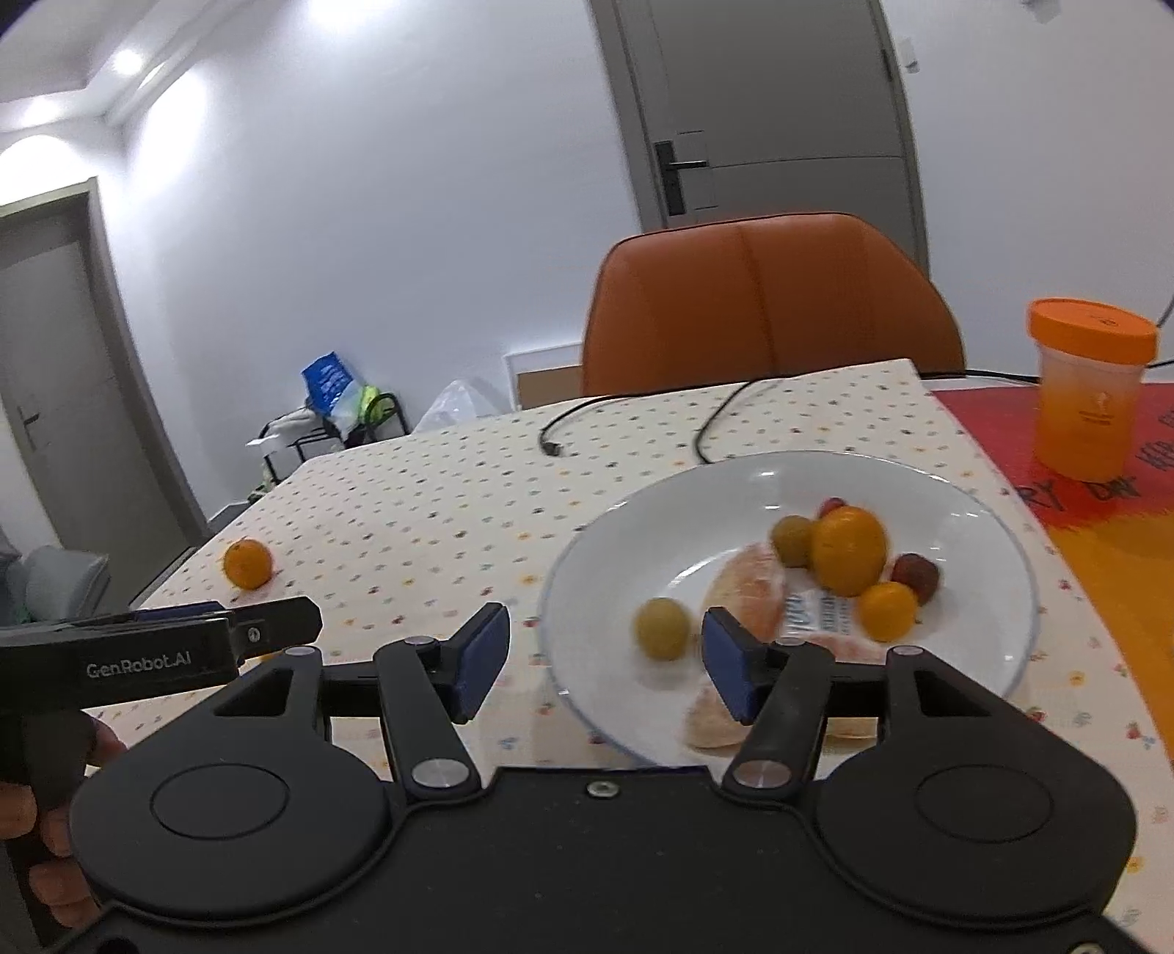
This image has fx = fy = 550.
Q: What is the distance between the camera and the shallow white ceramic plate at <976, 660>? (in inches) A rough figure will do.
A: About 6 in
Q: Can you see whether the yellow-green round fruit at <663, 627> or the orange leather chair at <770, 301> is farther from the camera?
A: The orange leather chair
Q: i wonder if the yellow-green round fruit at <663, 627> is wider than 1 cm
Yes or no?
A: Yes
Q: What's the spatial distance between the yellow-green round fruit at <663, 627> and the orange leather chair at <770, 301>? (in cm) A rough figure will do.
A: About 54 cm
